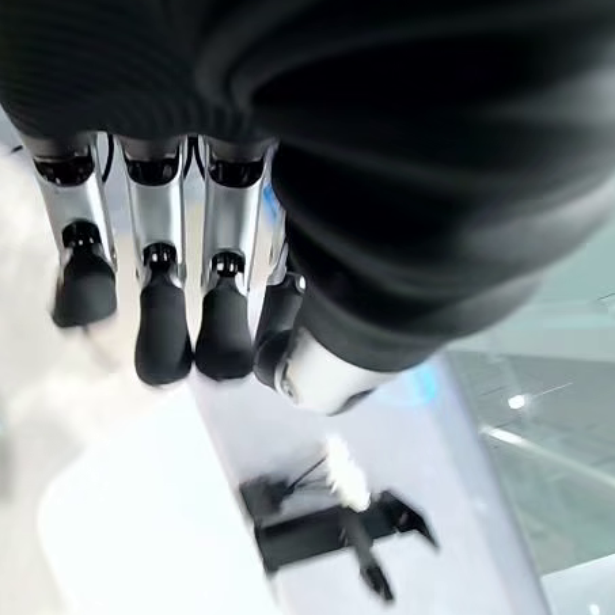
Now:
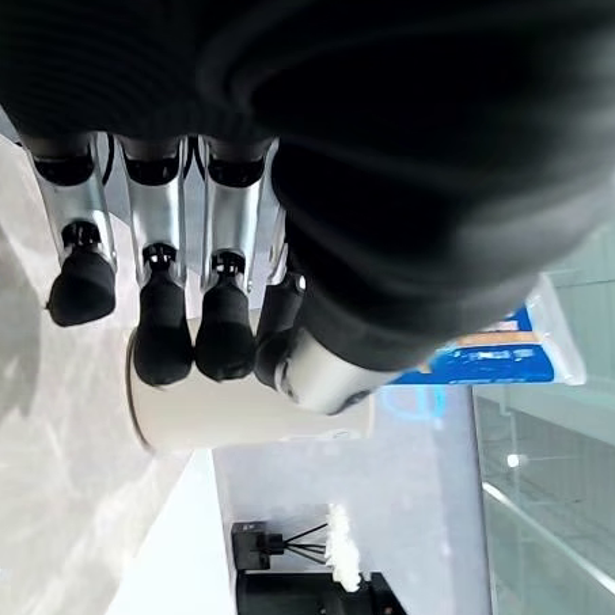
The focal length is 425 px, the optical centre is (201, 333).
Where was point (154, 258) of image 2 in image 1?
on the gripper
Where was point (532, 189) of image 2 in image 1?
on the gripper
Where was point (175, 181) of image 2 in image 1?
on the gripper
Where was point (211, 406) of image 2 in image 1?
hidden
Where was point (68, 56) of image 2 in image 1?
on the gripper
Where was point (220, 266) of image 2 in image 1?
on the gripper
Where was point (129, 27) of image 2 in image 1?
on the gripper
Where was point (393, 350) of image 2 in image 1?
on the gripper
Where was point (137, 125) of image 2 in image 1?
on the gripper
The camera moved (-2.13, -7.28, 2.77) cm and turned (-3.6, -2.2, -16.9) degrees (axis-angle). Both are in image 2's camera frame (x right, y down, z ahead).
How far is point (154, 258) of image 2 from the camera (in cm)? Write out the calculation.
Match in image 1: it moves with the camera, so can't triangulate
Depth by eye ≈ 14.5 cm
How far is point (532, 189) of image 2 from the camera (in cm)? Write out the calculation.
Match in image 1: it moves with the camera, so can't triangulate
Depth by eye ≈ 4.2 cm
